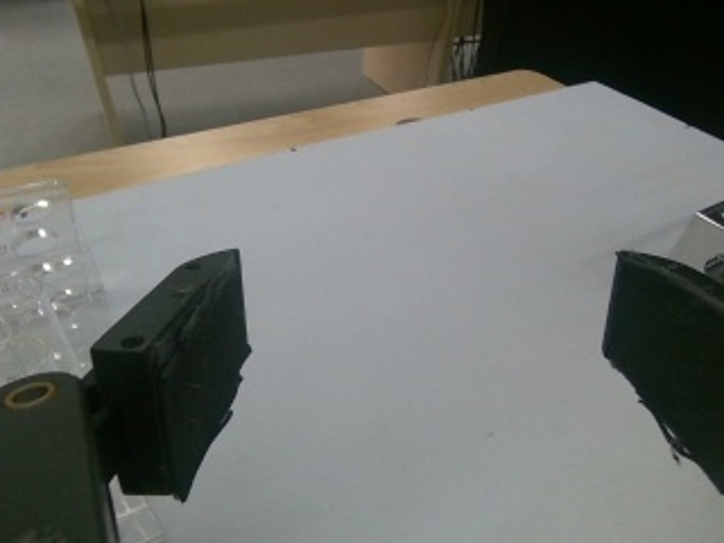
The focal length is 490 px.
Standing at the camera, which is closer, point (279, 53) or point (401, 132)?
point (401, 132)

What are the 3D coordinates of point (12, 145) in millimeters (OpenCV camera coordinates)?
(-1195, -430, 1701)

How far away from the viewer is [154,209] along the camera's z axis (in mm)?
346

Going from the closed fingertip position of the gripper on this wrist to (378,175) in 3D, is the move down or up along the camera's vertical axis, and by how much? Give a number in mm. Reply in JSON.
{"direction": "up", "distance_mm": 79}

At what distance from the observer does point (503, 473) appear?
21.7 cm

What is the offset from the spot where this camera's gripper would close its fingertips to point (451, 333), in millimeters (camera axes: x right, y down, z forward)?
(38, 33, 165)

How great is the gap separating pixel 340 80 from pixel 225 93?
0.525 m

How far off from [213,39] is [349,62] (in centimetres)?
113.0

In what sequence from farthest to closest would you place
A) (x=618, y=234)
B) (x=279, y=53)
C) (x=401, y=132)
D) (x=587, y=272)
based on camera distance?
1. (x=279, y=53)
2. (x=401, y=132)
3. (x=618, y=234)
4. (x=587, y=272)

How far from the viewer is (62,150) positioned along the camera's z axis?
169.3cm

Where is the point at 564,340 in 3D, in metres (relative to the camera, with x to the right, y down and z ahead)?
(0.116, 0.039, 0.277)

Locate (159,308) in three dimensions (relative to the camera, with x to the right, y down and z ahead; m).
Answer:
(-0.031, 0.006, 0.075)

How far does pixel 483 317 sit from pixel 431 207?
11.2 centimetres

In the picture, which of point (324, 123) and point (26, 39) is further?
point (26, 39)

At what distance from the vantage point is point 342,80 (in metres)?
2.248

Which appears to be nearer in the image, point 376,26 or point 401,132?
point 401,132

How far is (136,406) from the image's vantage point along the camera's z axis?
6.6 centimetres

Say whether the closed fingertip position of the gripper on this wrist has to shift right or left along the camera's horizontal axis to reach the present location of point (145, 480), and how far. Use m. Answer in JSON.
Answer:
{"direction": "left", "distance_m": 0.043}

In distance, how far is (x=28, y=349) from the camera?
0.169 m

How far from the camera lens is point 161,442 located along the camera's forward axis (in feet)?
0.223

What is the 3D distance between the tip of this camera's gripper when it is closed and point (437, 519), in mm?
136

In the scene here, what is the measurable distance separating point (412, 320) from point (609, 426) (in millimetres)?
114

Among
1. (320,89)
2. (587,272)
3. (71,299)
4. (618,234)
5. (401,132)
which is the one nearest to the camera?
(71,299)

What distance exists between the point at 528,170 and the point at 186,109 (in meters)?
1.812

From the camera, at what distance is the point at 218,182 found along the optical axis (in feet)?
1.229

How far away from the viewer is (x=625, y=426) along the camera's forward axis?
0.238m

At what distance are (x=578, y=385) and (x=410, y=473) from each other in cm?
10.4
